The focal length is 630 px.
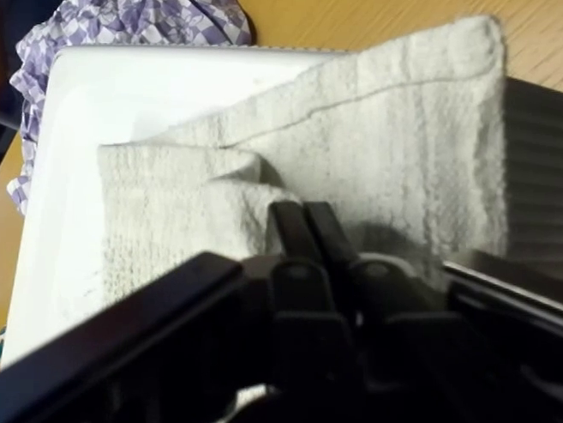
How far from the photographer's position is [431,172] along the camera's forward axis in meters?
0.18

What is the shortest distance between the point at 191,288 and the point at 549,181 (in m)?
0.15

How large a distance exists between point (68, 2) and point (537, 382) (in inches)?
19.80

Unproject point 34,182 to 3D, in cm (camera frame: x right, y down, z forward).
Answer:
(-14.9, -1.7, 36.3)

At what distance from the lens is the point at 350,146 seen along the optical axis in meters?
0.20

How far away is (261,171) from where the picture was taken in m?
0.23

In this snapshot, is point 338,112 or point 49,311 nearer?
point 338,112

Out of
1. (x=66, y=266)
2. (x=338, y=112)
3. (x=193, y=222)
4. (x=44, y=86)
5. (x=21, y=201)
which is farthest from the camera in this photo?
(x=21, y=201)

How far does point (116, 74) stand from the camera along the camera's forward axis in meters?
0.31

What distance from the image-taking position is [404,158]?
186 millimetres

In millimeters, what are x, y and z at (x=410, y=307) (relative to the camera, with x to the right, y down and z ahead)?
(22, 17, 116)

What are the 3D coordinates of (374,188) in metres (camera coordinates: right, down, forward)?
(0.027, -0.007, 0.190)

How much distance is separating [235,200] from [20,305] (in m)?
0.20

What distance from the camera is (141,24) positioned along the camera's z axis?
1.490ft

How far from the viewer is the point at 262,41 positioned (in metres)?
0.47

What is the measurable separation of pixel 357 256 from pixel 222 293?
37 mm

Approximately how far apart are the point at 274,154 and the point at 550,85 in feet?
0.58

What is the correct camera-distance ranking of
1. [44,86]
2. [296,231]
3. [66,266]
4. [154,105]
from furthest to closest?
[44,86]
[66,266]
[154,105]
[296,231]

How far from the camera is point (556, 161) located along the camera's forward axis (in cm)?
22.0

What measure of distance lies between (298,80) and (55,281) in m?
0.20

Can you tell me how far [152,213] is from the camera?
0.876 feet

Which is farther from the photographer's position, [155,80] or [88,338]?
[155,80]

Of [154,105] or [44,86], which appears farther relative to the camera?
[44,86]
